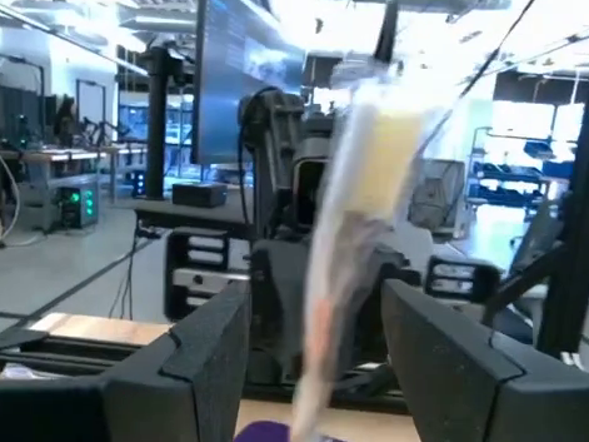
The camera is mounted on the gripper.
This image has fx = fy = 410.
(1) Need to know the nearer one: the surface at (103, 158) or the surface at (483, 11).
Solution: The surface at (483, 11).
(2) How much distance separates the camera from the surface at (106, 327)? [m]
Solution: 0.63 metres.
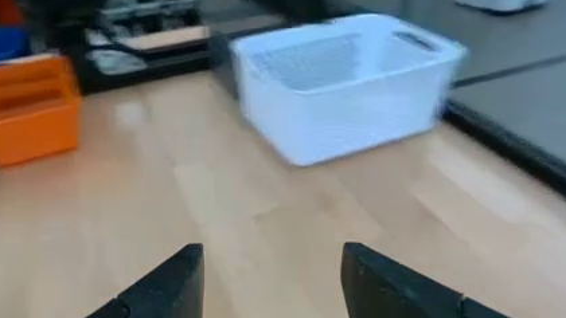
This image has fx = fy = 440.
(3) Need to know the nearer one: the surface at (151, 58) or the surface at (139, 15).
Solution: The surface at (151, 58).
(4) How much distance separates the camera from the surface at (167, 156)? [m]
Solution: 0.44 metres.
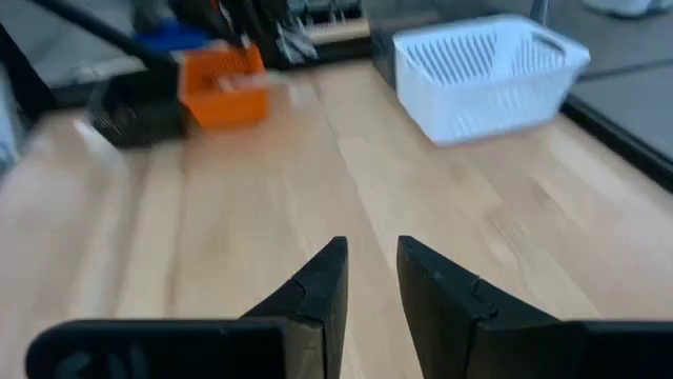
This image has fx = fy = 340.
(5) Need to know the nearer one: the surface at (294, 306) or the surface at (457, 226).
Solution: The surface at (294, 306).
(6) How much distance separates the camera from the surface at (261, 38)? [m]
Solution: 0.53 metres.
